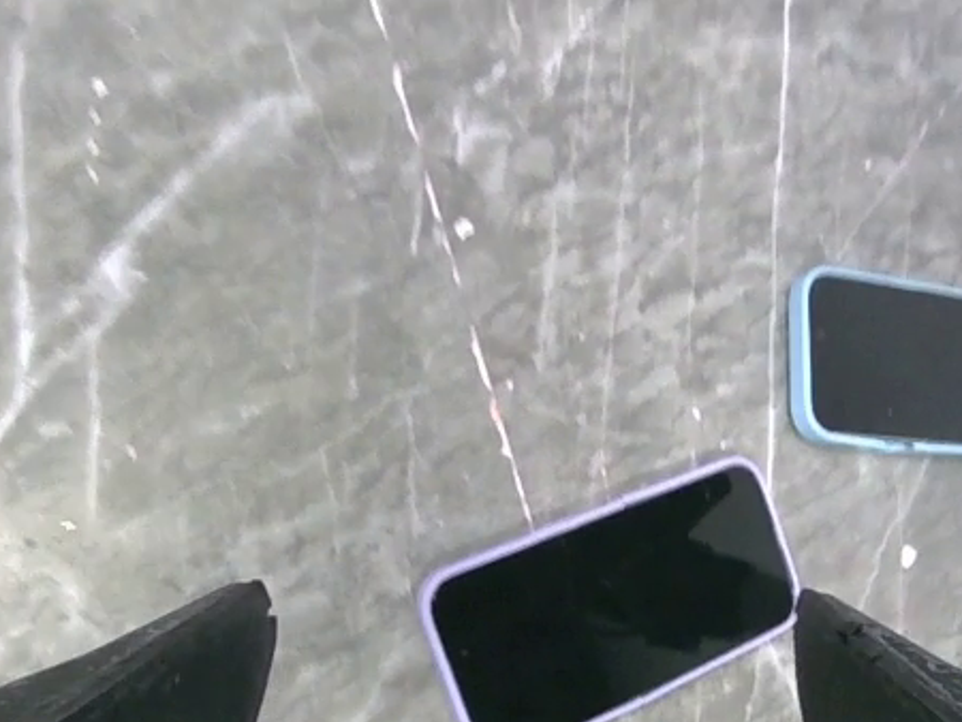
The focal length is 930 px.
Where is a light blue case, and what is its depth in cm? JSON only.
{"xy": [892, 445], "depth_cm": 41.0}
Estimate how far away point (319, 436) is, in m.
0.321
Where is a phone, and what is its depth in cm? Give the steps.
Pixel: (597, 611)
Endpoints: (576, 518), (651, 700)
Span in the image = √((651 − 576)² + (700 − 518)²) = 197 px
Physical span ≈ 7.6 cm
Depth = focal length × physical span ÷ span in the image = 930 × 7.6 ÷ 197 = 35.9 cm
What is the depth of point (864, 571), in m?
0.412
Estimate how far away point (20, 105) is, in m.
0.291
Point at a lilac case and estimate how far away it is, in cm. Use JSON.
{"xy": [616, 505], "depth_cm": 35.6}
